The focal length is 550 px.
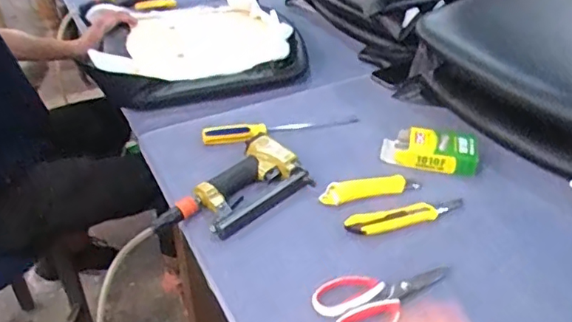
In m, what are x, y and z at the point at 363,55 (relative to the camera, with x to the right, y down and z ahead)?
(0.192, -0.259, 1.351)

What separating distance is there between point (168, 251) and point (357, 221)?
2.015ft

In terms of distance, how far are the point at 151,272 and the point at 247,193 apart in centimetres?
97.6

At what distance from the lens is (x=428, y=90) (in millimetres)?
1148

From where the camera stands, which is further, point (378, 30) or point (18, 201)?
point (378, 30)

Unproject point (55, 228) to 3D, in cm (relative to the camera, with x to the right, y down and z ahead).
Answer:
(-50.6, 14.9, 120.9)

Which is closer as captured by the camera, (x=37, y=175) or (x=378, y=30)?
(x=37, y=175)

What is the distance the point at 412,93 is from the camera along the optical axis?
115.5 centimetres

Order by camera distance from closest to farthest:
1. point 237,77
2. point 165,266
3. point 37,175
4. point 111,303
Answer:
point 37,175
point 237,77
point 165,266
point 111,303

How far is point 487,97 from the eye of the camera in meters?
0.954

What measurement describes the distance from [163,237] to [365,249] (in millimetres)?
630

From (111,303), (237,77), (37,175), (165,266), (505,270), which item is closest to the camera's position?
(505,270)

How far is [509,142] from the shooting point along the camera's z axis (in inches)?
38.11

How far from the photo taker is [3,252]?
124.0cm

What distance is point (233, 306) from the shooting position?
2.539 ft

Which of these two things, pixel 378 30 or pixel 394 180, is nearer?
pixel 394 180

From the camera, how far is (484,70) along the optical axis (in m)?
0.937

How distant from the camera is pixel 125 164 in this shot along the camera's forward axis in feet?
3.618

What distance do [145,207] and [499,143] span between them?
0.707 m

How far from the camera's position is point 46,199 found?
1.126 meters

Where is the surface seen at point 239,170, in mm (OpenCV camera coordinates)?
(-77, 15, 903)

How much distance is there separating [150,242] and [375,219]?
1.024 m

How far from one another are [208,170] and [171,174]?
0.068 m
